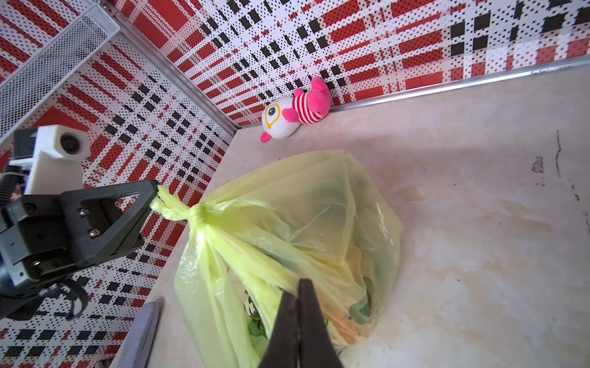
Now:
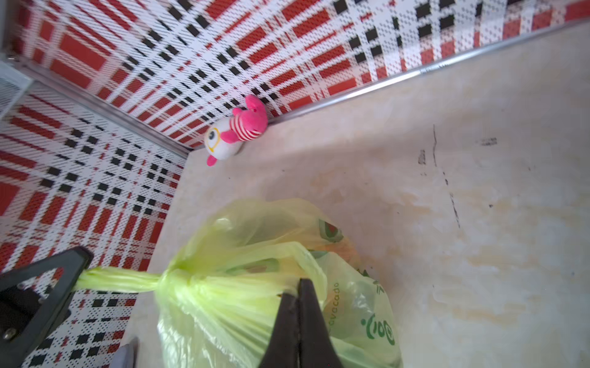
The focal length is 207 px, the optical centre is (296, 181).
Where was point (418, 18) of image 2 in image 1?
[551, 7]
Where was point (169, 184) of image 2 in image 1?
[213, 157]
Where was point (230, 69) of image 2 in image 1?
[307, 45]
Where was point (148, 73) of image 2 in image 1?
[223, 39]
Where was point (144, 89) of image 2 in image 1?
[214, 56]
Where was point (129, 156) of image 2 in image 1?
[183, 122]
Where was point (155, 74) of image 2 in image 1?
[229, 41]
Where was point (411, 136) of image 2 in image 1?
[522, 140]
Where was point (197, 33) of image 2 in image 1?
[286, 0]
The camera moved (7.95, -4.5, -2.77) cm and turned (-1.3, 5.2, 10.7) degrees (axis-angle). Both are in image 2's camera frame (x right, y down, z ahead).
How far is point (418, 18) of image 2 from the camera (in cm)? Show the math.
Same point in image 1: (551, 7)
Lens distortion: small, but non-square pixels can throw off triangulation
Depth by eye ≈ 33.6 cm
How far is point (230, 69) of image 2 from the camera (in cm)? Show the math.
Same point in image 1: (307, 45)
Lens distortion: small, but non-square pixels can throw off triangulation
Depth by eye ≈ 47.1 cm
